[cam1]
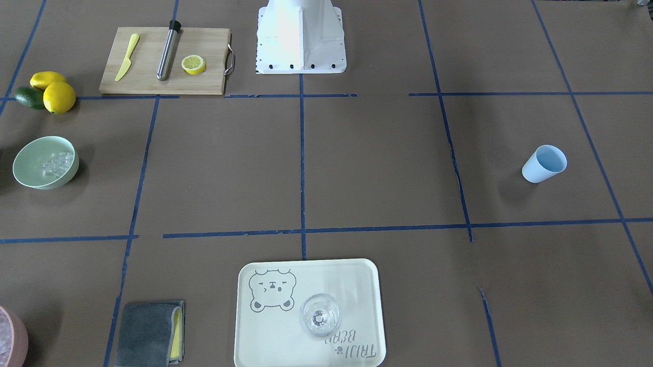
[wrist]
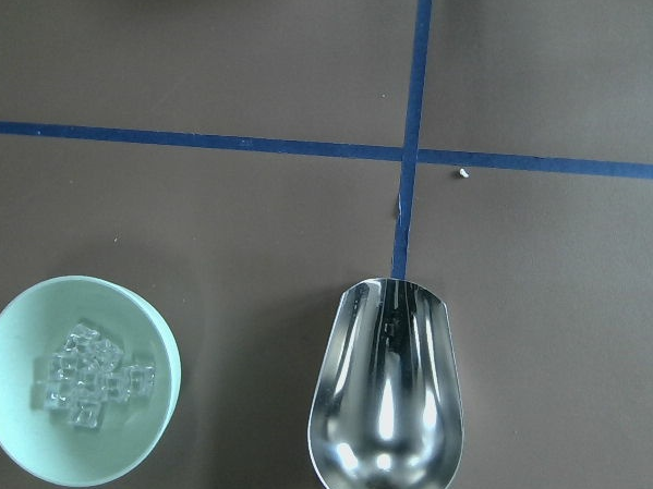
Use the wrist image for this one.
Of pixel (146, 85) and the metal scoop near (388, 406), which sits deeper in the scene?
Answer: pixel (146, 85)
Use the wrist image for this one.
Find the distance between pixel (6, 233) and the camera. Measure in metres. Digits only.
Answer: 0.393
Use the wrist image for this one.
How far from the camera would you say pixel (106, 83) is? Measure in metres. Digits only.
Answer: 0.388
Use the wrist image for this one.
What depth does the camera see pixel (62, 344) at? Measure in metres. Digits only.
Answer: 0.373
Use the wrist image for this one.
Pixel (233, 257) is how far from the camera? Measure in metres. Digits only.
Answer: 0.372
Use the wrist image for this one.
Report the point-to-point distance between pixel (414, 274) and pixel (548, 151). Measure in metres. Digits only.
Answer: 0.126
